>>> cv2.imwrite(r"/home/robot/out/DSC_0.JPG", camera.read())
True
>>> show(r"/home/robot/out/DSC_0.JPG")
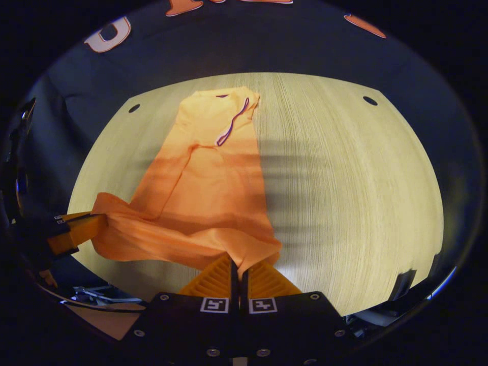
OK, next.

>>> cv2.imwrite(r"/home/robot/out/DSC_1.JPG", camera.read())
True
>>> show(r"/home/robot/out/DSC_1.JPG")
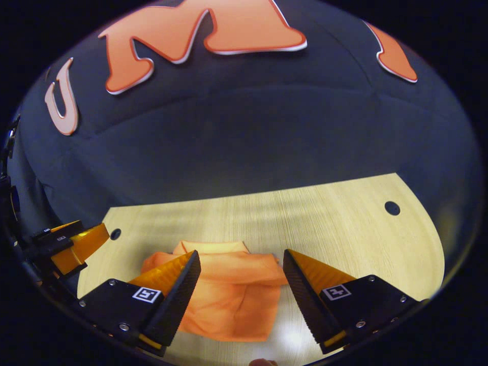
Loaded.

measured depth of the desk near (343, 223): 31.3 centimetres
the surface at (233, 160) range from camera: 37.0 centimetres
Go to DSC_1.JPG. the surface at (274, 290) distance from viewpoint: 23.3 centimetres
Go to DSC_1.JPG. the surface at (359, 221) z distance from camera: 30.5 centimetres
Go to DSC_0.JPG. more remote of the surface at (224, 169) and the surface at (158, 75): the surface at (158, 75)
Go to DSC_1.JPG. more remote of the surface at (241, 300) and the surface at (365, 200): the surface at (365, 200)
